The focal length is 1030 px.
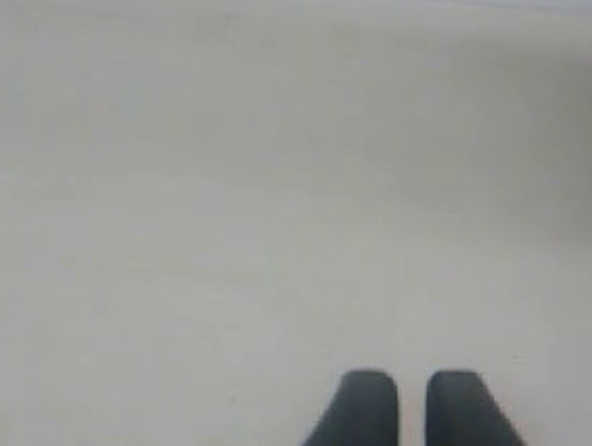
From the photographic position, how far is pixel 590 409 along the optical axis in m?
0.358

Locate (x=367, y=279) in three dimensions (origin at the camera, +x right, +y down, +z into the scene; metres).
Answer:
(0.029, 0.023, 0.424)

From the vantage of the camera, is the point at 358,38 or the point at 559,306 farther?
the point at 358,38

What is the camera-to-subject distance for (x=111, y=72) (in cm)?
56.9

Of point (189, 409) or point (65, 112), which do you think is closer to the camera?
point (189, 409)

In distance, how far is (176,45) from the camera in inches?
23.61

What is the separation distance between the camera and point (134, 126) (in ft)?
1.713

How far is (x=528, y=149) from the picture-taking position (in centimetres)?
51.0

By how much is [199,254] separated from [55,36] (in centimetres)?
22.2

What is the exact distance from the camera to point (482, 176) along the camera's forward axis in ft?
1.600

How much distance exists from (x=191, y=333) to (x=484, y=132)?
205mm

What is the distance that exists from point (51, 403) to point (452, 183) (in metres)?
0.210

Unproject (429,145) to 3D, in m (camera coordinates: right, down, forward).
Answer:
(0.067, -0.039, 0.514)

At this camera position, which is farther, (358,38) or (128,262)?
(358,38)

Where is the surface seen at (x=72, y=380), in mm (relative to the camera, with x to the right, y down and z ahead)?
(-78, 55, 379)

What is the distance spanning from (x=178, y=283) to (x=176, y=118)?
0.439ft

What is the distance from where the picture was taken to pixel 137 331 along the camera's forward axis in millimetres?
400

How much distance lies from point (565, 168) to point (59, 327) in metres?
0.248

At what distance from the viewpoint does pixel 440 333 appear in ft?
1.298

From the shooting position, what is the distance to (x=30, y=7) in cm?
63.2

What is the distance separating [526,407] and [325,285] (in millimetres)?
99
